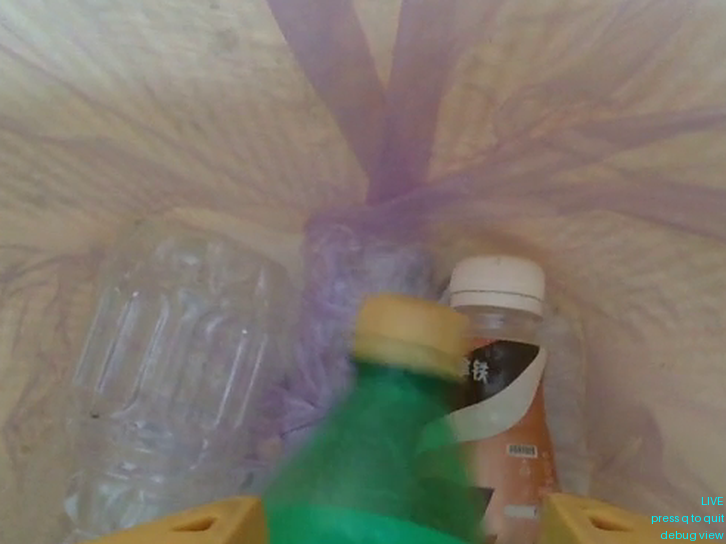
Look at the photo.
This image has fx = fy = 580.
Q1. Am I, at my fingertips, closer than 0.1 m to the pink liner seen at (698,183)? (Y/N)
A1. Y

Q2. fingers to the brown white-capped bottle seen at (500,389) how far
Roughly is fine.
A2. 0.10 m

